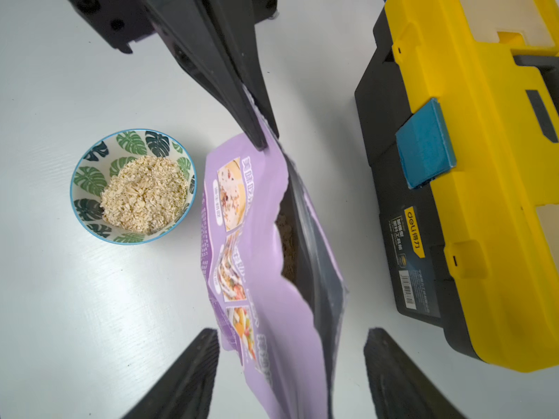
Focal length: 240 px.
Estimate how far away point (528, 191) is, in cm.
17.9
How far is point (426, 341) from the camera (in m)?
0.316
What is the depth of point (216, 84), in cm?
10.7
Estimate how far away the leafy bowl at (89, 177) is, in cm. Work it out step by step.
Actual size ≈ 12.1 cm
Opposite edges: (133, 129), (133, 243)
Size in pixels = 243 − 129 = 114 px
Distance = focal length × actual size / size in pixels = 240 × 12.1 / 114 = 25.5 cm
